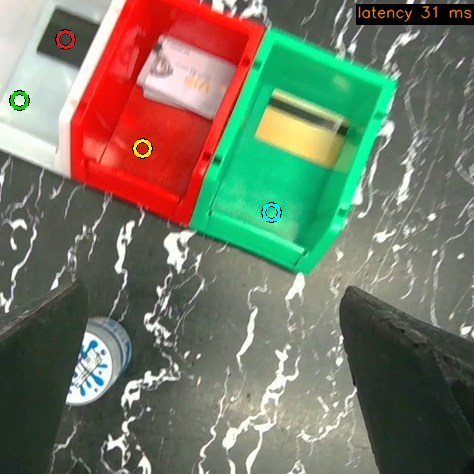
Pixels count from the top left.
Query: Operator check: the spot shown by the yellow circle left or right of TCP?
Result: Left
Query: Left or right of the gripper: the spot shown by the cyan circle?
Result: Right
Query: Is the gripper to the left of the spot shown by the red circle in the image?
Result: No
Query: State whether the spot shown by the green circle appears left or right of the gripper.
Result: Left
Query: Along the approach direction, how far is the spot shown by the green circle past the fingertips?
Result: 30.8 centimeters
